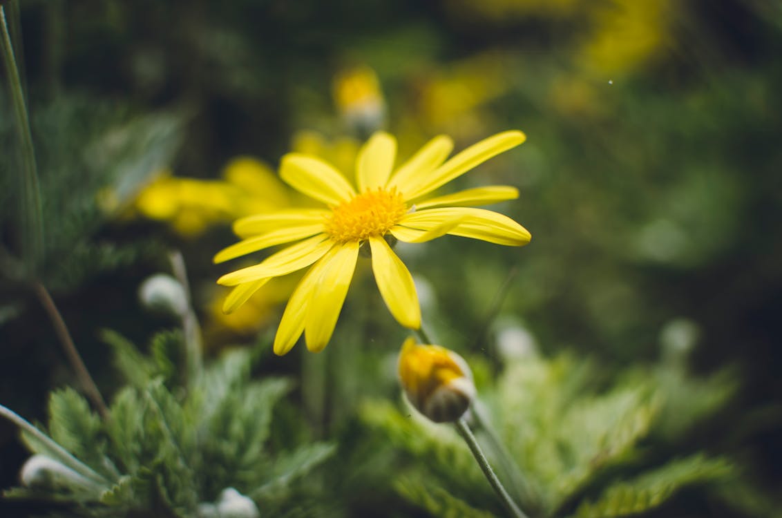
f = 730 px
To pick up the thin plant stalk @ (70, 349), how wide is it across in cm? Answer: Close to 0.2 centimeters.
The flower disc florets @ (366, 215), length end to end in cm? Answer: around 1.3 centimeters
What's the depth to the green plant stem @ (188, 320) in cm? Answer: Roughly 12.6 centimeters from the viewpoint.
How far into the scene is the green leaf @ (79, 430), counting from the camera in cm? Answer: Close to 10.8 centimeters.
I'd like the real length of the yellow daisy flower @ (365, 225), please. In cm, please. Answer: around 5.2 centimeters
What is the distance between the camera and the yellow petal @ (472, 224) in cm? Answer: 10.2 centimeters, roughly.
